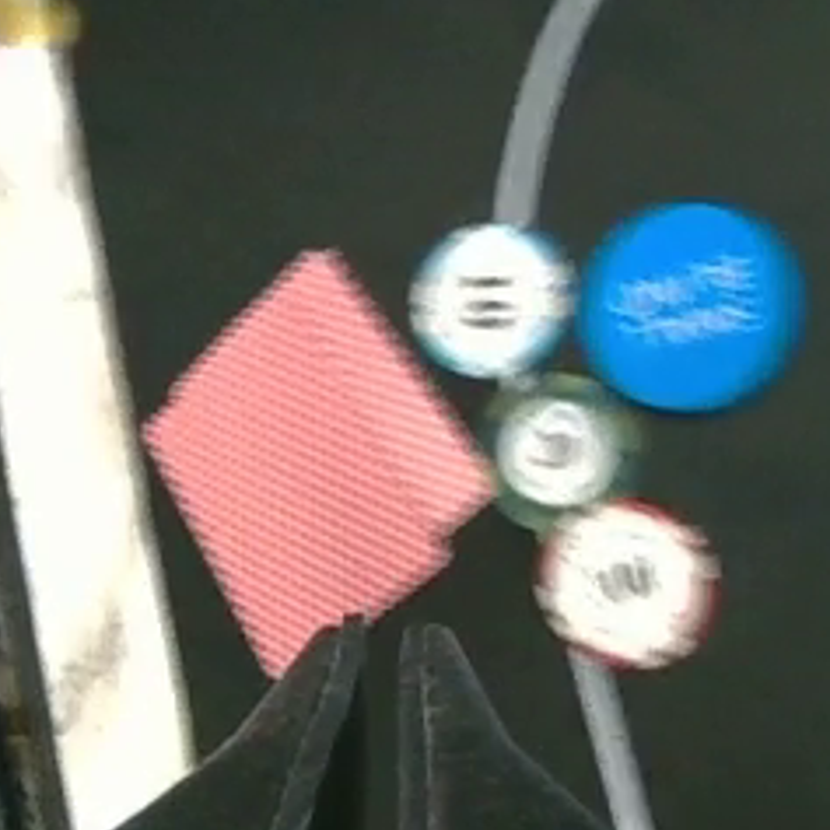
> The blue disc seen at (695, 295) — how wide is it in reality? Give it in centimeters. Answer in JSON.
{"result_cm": 5.4}
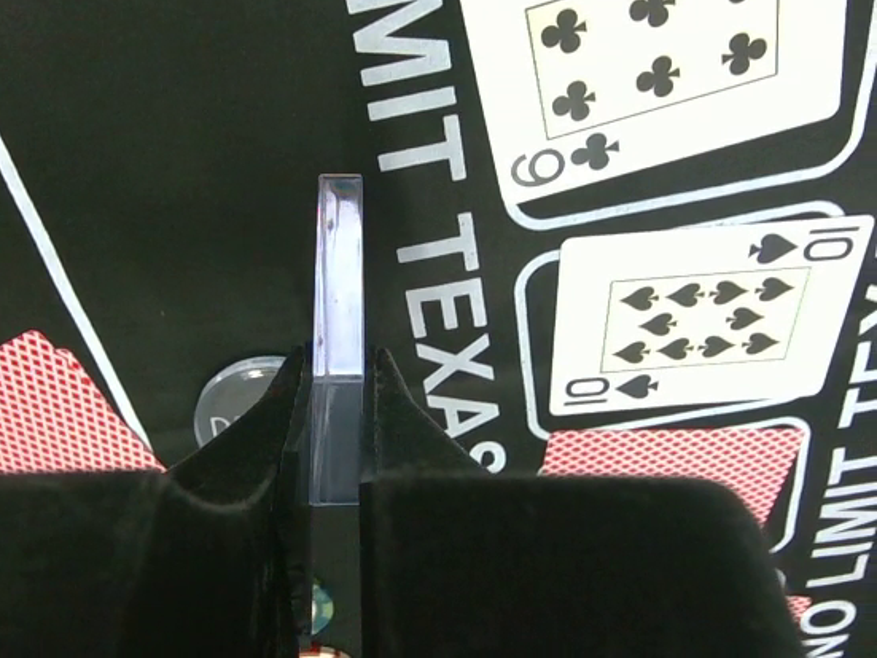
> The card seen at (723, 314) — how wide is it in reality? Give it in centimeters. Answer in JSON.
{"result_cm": 8.8}
